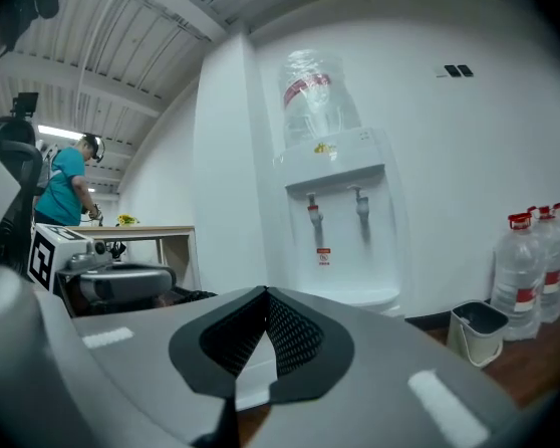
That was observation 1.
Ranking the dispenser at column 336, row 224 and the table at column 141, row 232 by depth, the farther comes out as the table.
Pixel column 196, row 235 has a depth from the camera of 0.905 meters.
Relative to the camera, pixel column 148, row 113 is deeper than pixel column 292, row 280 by 1.195 meters.
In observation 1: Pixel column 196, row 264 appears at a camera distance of 1.230 meters.
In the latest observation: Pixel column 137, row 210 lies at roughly 2.382 meters from the camera.
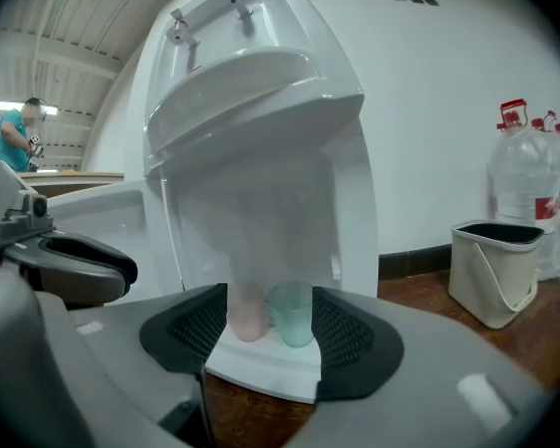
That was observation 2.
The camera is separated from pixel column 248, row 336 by 0.237 meters.
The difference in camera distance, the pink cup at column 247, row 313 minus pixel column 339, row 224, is 0.070 meters.
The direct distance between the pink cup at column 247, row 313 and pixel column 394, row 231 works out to 0.519 meters.
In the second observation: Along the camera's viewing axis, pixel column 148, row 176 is 0.177 meters out.
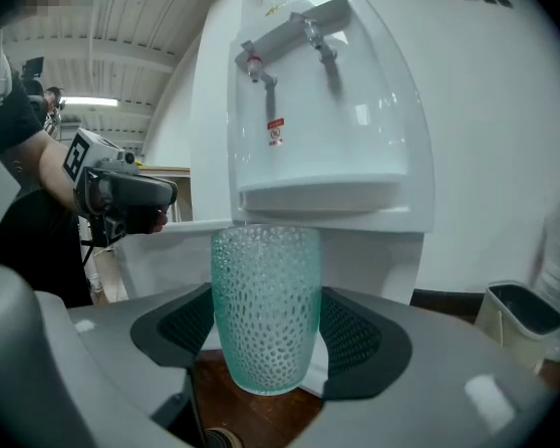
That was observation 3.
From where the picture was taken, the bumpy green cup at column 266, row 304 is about 0.062 meters away.
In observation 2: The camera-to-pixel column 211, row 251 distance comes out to 0.276 meters.
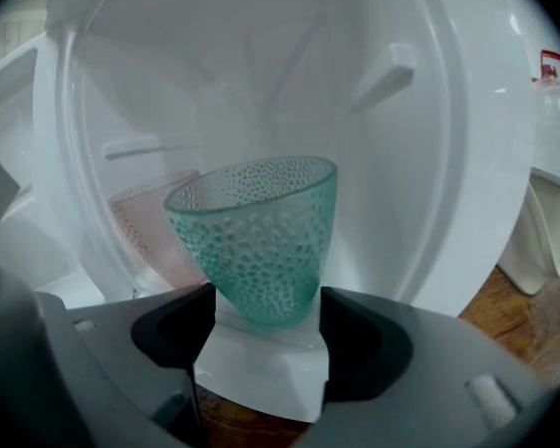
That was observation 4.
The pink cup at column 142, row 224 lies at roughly 0.076 meters from the camera.
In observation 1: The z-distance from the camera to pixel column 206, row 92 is 0.881 meters.
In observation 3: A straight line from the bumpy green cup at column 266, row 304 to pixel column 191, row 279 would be 0.330 meters long.
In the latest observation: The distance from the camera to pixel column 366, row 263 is 0.171 meters.
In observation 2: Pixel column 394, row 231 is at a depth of 0.458 meters.
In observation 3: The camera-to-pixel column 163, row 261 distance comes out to 0.271 meters.
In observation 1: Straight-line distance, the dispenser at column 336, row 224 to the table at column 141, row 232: 1.254 meters.
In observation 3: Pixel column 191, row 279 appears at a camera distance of 0.310 meters.
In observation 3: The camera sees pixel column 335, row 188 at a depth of 0.141 meters.
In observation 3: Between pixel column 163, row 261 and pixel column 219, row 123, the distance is 0.618 meters.
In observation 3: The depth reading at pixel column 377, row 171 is 0.151 meters.
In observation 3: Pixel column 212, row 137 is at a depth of 0.621 meters.
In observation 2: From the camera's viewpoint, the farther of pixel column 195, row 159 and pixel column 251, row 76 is pixel column 195, row 159.
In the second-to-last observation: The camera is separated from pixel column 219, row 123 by 0.572 meters.
